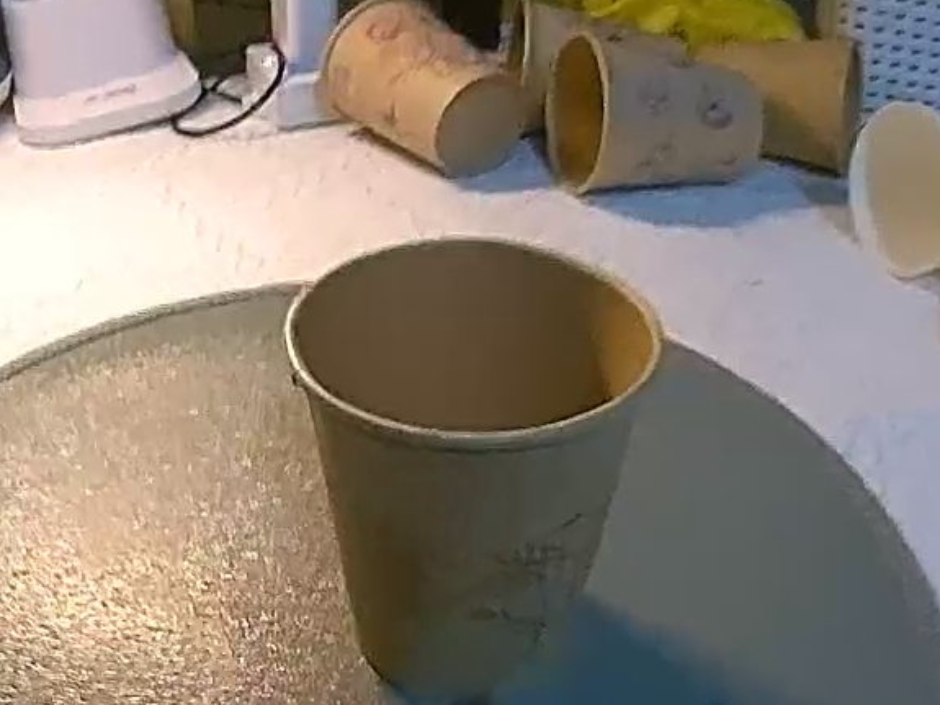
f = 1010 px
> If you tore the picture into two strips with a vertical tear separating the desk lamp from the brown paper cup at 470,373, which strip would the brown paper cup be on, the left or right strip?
right
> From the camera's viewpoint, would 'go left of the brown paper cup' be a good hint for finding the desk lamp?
yes
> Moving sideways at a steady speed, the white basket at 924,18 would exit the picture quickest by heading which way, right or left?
right
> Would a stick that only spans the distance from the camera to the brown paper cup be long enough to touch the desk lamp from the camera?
no
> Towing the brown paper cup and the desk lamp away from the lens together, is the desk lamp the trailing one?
no
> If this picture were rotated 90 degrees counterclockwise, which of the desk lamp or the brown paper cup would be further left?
the desk lamp
